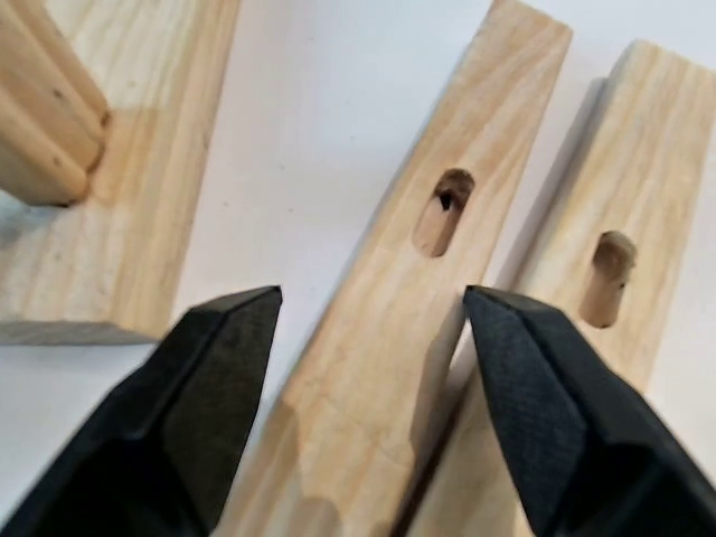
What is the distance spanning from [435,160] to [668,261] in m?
0.08

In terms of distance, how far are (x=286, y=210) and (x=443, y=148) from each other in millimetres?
58

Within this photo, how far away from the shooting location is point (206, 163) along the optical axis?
4.93 inches

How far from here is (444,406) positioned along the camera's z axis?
0.346ft

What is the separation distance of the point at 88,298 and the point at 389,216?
8.4cm

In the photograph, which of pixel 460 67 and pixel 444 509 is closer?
pixel 444 509

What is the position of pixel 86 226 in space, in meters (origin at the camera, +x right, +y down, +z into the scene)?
(-0.074, -0.016, 0.090)

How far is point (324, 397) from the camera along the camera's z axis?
0.09 metres

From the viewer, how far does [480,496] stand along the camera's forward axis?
8.6 centimetres

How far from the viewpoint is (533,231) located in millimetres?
125

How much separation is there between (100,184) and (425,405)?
10.9 centimetres

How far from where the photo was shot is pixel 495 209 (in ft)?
0.35

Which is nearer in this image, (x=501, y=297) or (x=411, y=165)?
(x=501, y=297)

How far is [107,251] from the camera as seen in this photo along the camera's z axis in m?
0.09

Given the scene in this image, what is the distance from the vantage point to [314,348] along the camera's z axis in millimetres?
97

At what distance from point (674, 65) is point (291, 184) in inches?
5.81

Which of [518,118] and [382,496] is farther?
[518,118]

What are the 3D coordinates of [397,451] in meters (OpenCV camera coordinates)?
(0.009, 0.044, 0.089)

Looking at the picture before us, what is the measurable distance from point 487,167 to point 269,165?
0.08 metres

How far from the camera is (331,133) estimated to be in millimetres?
131

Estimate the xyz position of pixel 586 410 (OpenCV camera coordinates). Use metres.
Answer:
(0.035, 0.020, 0.054)
